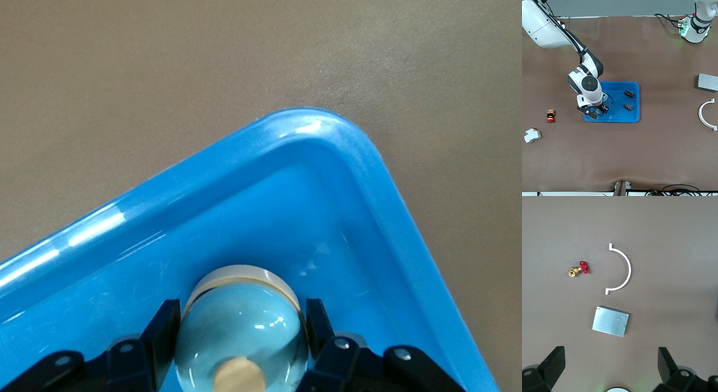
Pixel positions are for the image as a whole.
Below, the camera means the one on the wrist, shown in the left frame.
Given pixel (343, 169) and pixel (220, 215), return the one farther from the camera.
Answer: pixel (220, 215)
How far off is pixel (155, 213) from the blue bell at (240, 328) (inches)?
Answer: about 2 inches
Check if the blue bell at (240, 328) is closer to camera than pixel (151, 223). Write 1 for yes and 0 for no.
Answer: 1
What's the depth of pixel (155, 213) in this frame (inches)?
Answer: about 5 inches
